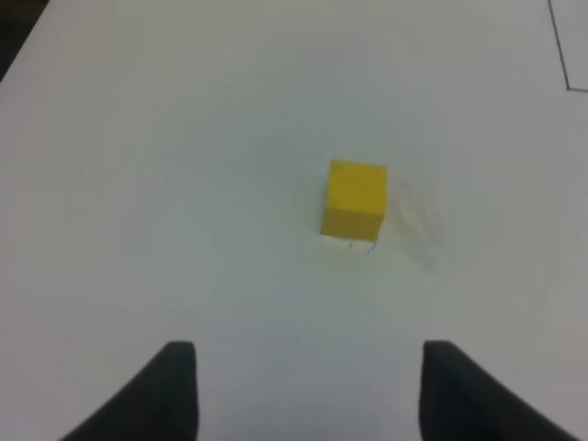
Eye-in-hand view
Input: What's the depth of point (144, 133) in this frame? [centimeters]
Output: Point (144, 133) appears at a camera distance of 37.5 cm.
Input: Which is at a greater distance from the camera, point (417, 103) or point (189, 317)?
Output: Out of point (417, 103) and point (189, 317), the one further from the camera is point (417, 103).
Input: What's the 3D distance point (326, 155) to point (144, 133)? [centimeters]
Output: A straight line from point (326, 155) to point (144, 133) would be 12.2 cm long.
